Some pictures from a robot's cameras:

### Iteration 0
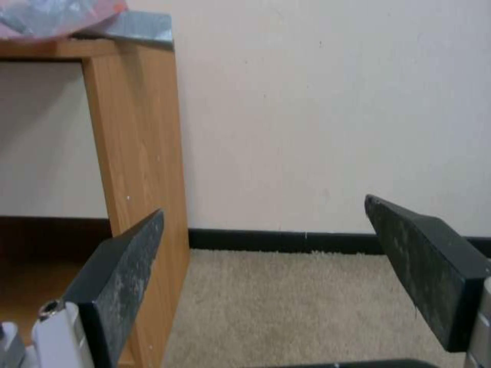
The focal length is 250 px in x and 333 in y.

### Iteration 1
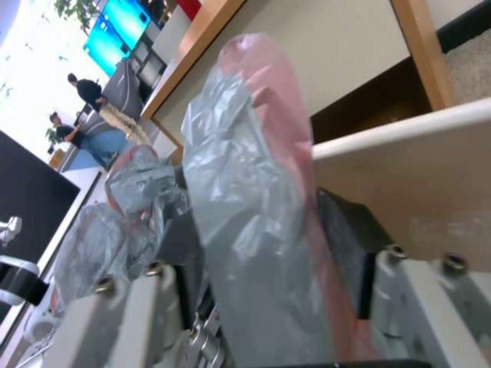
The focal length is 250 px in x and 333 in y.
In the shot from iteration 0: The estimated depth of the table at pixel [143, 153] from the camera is 16 inches.
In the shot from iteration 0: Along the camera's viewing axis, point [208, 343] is 21 inches out.
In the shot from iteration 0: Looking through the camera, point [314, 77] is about 24 inches away.
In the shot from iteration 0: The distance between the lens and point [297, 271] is 28 inches.
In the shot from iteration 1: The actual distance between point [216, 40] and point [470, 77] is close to 22 inches.
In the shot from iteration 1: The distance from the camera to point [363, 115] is 23 inches.
